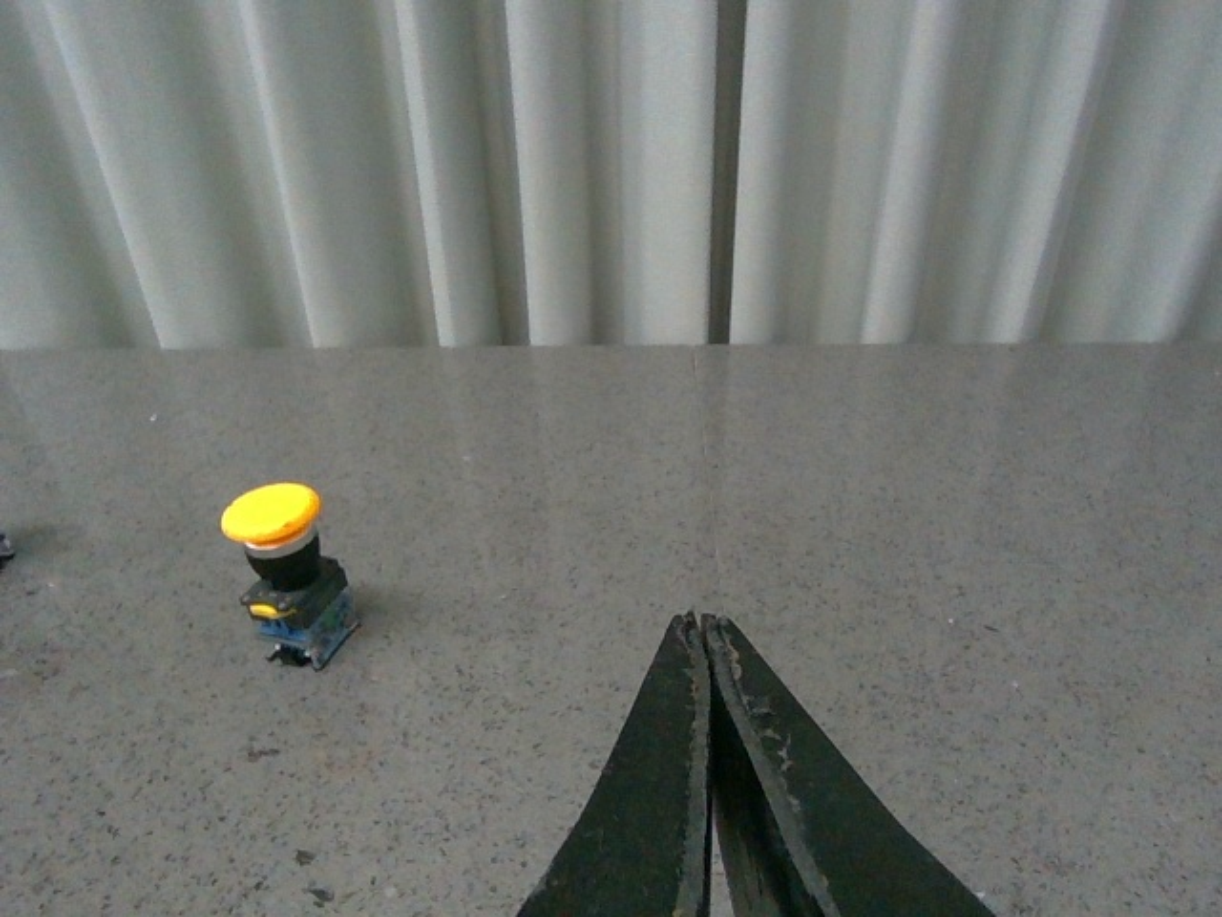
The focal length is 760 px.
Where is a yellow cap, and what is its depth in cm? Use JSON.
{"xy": [270, 514], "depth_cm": 30.9}
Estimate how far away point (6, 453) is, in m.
0.52
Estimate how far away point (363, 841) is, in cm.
26.6
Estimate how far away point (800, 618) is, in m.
0.36
